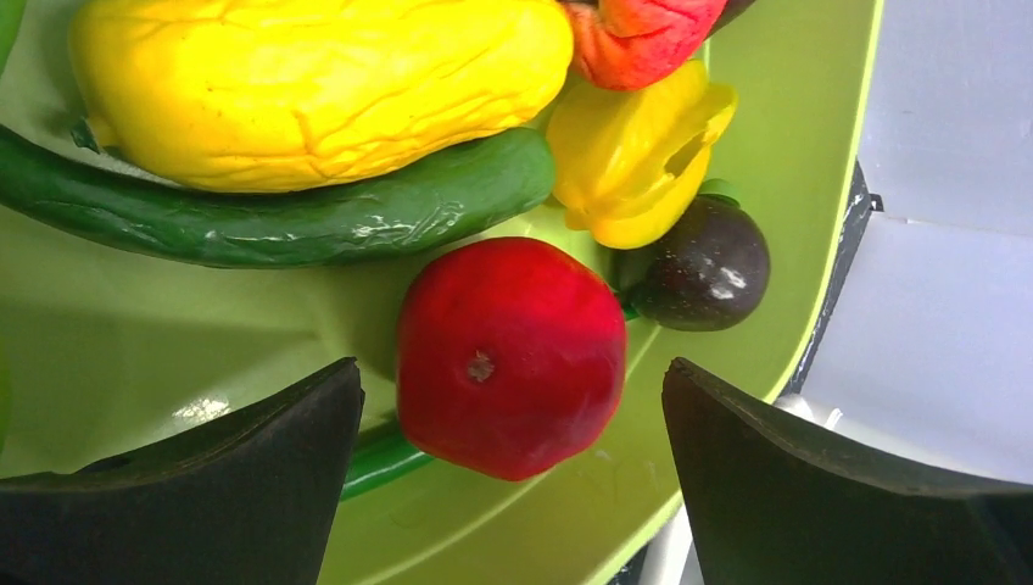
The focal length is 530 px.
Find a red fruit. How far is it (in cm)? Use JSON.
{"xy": [511, 322], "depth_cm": 13.6}
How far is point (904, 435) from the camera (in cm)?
50.7
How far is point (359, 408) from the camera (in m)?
0.147
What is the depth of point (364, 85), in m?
0.112
